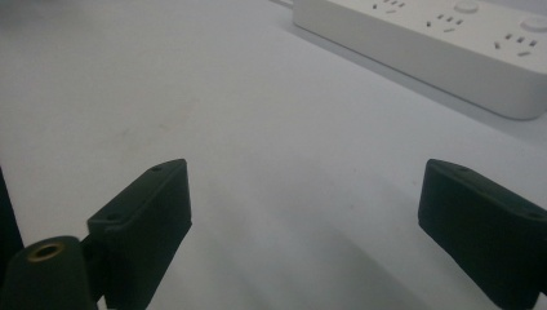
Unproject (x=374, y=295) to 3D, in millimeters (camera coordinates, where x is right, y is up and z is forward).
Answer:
(40, -55, 109)

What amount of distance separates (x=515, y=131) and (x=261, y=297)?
0.555 ft

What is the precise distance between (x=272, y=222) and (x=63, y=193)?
0.114 metres

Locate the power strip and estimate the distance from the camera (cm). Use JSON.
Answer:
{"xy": [437, 49], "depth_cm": 17.4}

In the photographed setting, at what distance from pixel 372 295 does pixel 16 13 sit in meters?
0.435

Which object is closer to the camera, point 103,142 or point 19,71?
point 103,142

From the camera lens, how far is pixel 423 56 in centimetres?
18.2

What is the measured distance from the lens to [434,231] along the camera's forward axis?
0.288 feet

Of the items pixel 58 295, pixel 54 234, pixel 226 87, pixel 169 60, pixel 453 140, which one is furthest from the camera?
pixel 169 60

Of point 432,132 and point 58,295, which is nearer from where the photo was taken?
point 58,295

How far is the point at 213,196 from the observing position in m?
0.143

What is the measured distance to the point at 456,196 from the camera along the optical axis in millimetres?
78

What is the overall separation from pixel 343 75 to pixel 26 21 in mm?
336

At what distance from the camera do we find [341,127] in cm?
17.0

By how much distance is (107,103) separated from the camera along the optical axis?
19.7 cm

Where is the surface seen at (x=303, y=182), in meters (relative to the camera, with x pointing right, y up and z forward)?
(0.016, -0.014, 0.145)

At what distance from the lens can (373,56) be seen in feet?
0.690

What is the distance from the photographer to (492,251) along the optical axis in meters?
0.069
